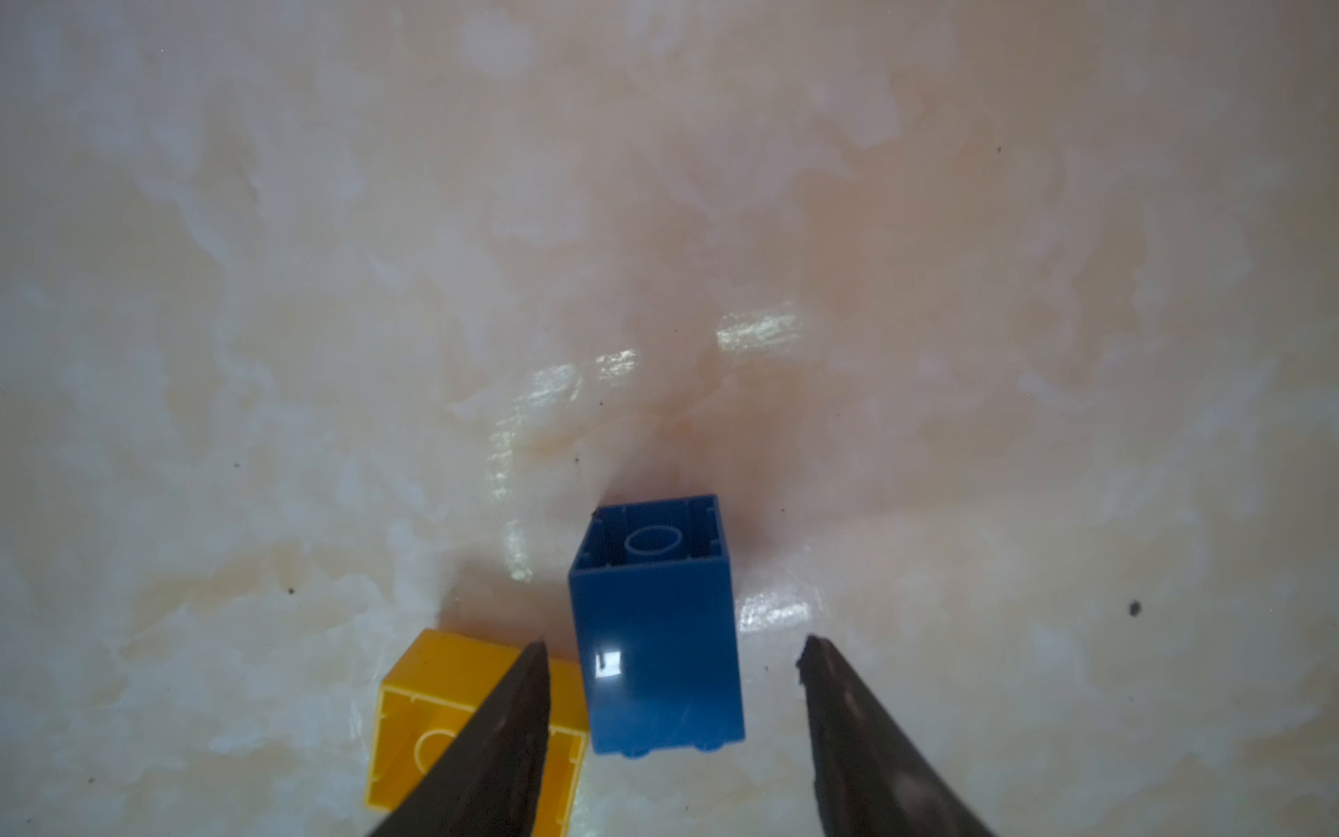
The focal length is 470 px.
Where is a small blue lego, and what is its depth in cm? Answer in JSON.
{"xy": [648, 579], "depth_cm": 9.5}
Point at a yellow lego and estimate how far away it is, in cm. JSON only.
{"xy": [448, 669], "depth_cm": 11.2}
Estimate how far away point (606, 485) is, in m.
0.12
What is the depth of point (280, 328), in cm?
11.5
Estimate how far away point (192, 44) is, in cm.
10.4
